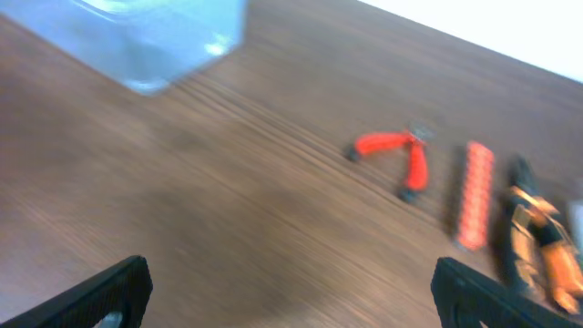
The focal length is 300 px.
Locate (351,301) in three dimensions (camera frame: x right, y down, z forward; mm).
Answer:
(44, 98, 208)

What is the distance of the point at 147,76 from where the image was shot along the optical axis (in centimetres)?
29.7

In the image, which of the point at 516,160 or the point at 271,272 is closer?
the point at 271,272

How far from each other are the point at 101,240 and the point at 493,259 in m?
0.31

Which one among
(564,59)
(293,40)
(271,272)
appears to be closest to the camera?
(271,272)

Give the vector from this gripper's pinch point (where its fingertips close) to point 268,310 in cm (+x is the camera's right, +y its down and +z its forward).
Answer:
(-1.4, 6.4, 10.3)

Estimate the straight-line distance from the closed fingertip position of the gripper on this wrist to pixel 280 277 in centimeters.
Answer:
12.7

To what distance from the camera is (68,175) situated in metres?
0.24

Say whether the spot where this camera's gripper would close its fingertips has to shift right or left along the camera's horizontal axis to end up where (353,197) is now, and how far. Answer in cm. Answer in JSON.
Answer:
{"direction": "right", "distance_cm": 5.9}

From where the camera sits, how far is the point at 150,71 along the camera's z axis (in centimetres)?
29.6

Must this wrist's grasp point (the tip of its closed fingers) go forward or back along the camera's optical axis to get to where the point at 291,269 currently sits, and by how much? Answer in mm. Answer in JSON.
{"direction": "forward", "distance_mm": 122}

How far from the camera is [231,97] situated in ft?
1.09

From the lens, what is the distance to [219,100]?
324 millimetres

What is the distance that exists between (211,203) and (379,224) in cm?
14.2

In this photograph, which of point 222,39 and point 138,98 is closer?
point 138,98

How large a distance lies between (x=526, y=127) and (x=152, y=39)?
450 millimetres

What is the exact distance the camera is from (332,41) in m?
0.45

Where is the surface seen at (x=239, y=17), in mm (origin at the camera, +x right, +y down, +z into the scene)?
(-63, -184, 372)

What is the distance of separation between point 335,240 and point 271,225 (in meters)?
0.05

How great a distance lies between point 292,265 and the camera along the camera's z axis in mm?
219

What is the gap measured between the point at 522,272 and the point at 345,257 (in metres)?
0.13

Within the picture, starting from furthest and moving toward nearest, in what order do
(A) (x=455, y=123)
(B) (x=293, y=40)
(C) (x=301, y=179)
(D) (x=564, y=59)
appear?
(D) (x=564, y=59) → (B) (x=293, y=40) → (A) (x=455, y=123) → (C) (x=301, y=179)

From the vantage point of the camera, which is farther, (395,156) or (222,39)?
(222,39)

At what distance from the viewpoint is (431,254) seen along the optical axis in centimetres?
24.0

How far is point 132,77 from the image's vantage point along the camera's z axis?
296mm

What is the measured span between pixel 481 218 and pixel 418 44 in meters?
0.34

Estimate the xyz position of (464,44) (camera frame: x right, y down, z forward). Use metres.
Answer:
(0.304, -0.206, 0.508)
